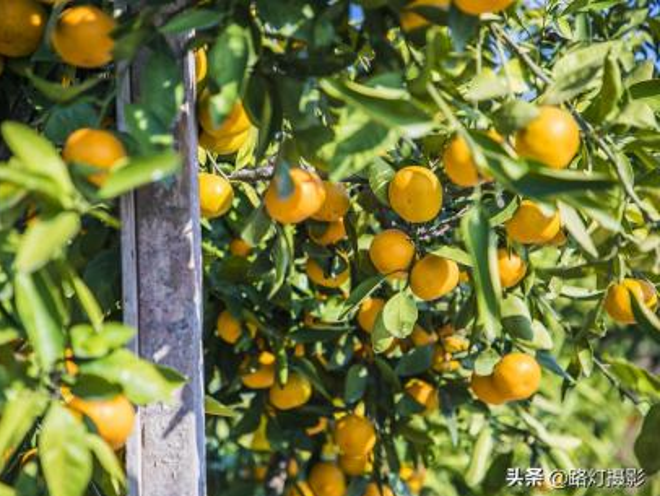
Question: How far is it from the green leaf near (483, 267) over to the ripe orange near (108, 417)?
Answer: ~37 centimetres

Question: What's the end-to-end length of the green leaf near (483, 267)?
Answer: Around 12 centimetres, longest side.

